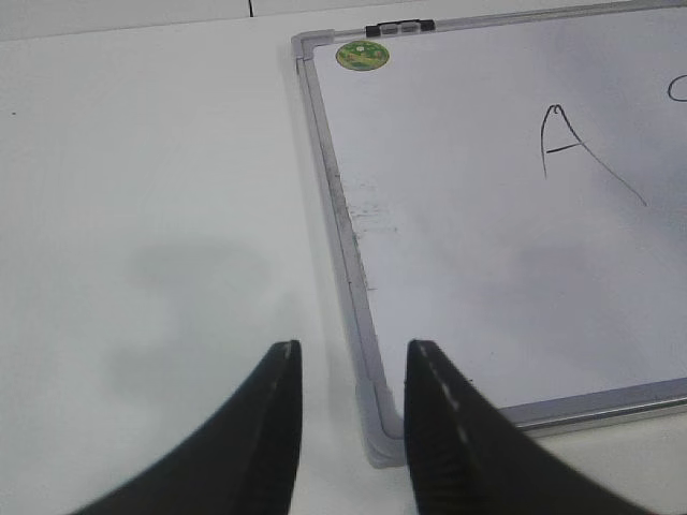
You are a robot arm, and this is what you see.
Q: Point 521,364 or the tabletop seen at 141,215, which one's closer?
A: Point 521,364, I think.
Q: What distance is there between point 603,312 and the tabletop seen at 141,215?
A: It's about 13.5 in.
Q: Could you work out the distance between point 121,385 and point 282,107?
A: Roughly 11.2 in.
